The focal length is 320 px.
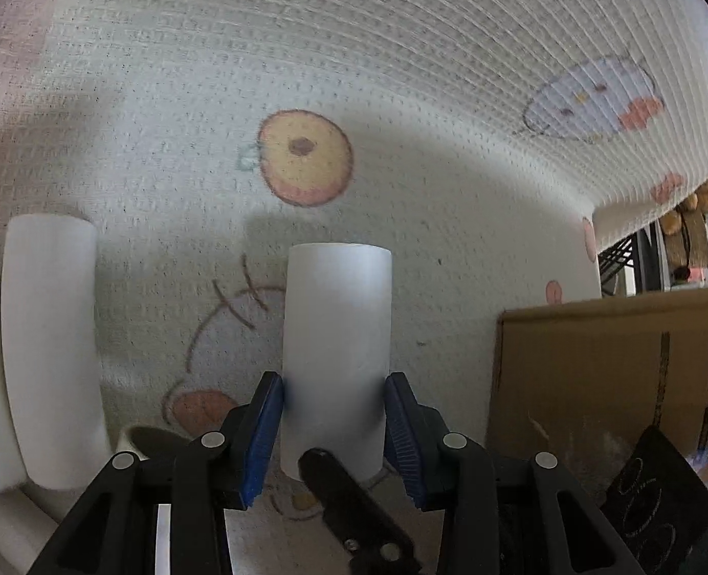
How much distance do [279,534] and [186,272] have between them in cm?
14.4

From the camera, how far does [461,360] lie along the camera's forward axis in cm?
18.5

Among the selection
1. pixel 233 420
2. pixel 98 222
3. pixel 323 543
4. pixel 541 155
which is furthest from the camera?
pixel 541 155

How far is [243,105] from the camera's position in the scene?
140 millimetres

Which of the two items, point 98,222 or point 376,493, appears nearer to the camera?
point 98,222

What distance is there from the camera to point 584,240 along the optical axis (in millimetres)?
293

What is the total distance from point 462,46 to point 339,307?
0.162 metres

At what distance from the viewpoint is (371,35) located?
0.130 m

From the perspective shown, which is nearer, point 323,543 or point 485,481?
point 485,481

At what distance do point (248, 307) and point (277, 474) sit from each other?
0.084m

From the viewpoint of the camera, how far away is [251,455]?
72 mm

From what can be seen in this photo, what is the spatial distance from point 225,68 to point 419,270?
0.526 ft

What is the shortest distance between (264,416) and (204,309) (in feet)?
0.201

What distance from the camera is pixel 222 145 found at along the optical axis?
135 millimetres

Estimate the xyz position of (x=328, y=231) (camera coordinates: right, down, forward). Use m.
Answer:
(-0.013, -0.028, 0.155)

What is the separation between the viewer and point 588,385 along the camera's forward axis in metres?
0.128

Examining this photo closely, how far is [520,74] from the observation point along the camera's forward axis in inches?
5.73

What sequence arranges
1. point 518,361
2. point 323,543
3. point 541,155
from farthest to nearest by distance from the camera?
point 541,155, point 518,361, point 323,543

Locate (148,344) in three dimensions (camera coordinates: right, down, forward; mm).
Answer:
(-89, 24, 113)

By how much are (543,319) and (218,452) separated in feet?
0.604

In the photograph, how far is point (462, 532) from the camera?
0.150 ft

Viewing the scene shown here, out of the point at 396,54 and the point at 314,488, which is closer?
the point at 314,488

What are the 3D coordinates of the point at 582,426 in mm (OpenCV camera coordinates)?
(124, 72, 123)
